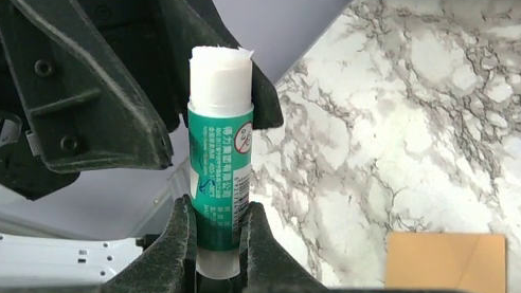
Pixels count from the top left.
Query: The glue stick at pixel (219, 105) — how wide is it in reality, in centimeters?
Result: 2 cm
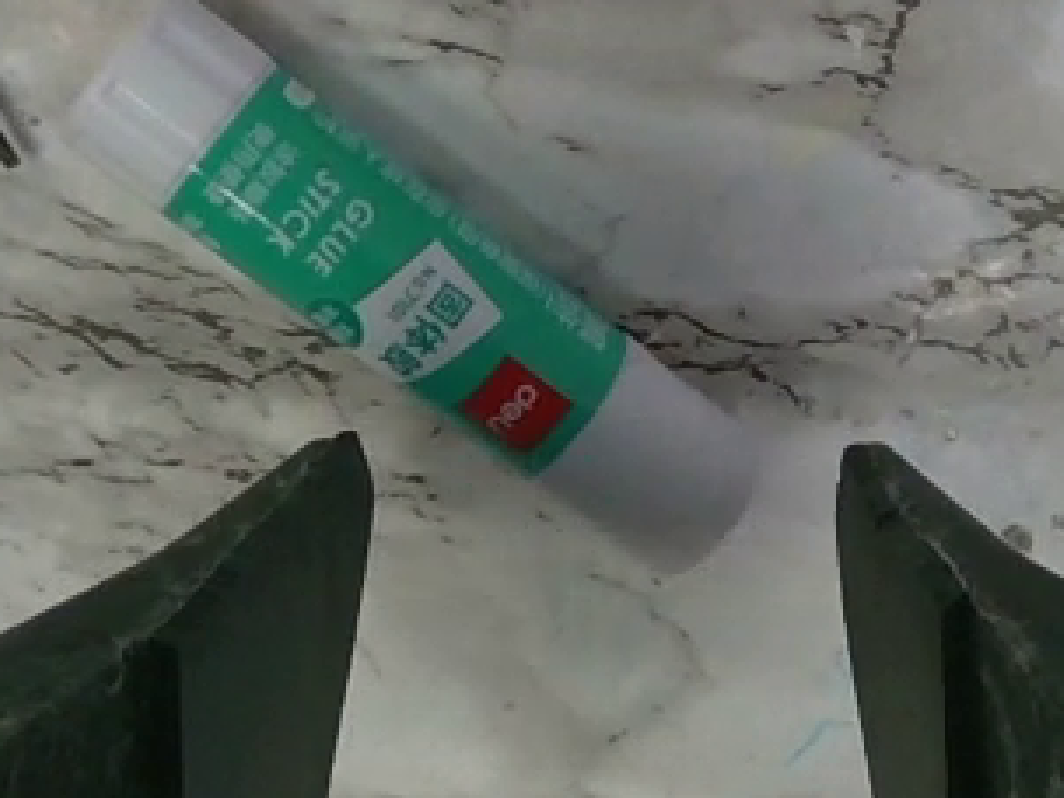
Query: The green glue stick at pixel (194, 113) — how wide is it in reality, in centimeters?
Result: 2 cm
